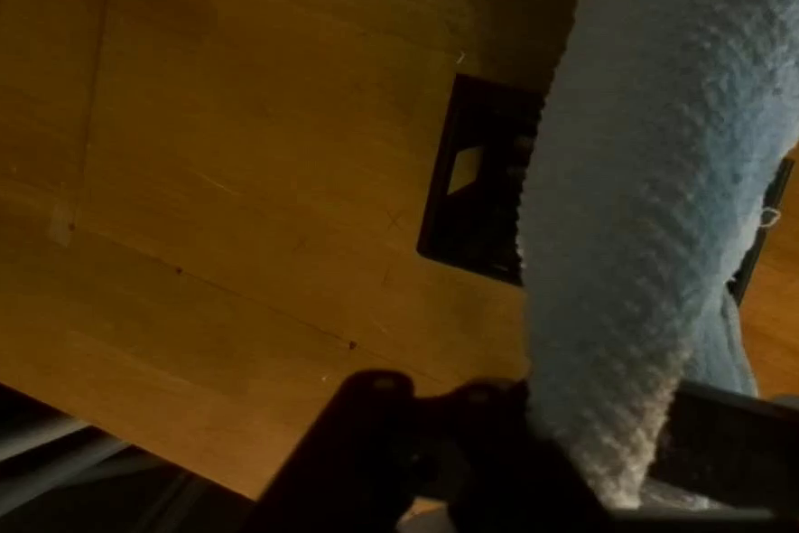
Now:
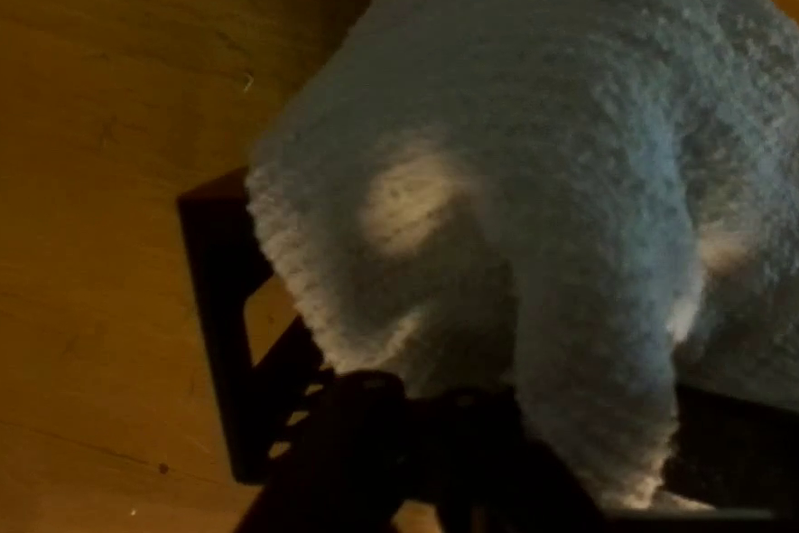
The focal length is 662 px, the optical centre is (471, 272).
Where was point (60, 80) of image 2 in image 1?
[333, 49]
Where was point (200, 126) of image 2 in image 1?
[423, 86]
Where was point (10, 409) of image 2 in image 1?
[250, 288]
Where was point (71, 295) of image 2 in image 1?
[311, 204]
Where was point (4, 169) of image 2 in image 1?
[283, 109]
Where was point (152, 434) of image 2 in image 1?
[348, 316]
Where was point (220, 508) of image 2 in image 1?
hidden
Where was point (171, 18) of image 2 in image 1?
[416, 10]
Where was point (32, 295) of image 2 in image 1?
[283, 202]
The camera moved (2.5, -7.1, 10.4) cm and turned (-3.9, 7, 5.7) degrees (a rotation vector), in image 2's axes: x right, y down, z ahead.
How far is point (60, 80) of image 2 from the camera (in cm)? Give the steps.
Match in image 1: (333, 49)
Lens distortion: small
With the camera's turn undone = (333, 49) rotated by (3.9, -7, -5.7) degrees = (216, 8)
Shift in x = 216 − 60 = 156 px
Pixels from centre = 216 − 471 = -255 px
Depth = (focal length × move right − pixels from centre × move ahead) / shift = (662 × 2.5 − (-255) × 10.4) / 156 = (1655 − (-2652)) / 156 = 4307 / 156 = 27.6 cm
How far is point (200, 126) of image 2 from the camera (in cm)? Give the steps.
Match in image 1: (423, 86)
Lens distortion: small
With the camera's turn undone = (423, 86) rotated by (3.9, -7, -5.7) degrees = (317, 43)
Shift in x = 317 − 200 = 117 px
Pixels from centre = 317 − 471 = -154 px
Depth = (focal length × move right − pixels from centre × move ahead) / shift = (662 × 2.5 − (-154) × 10.4) / 117 = (1655 − (-1601.6)) / 117 = 3256.6 / 117 = 27.8 cm
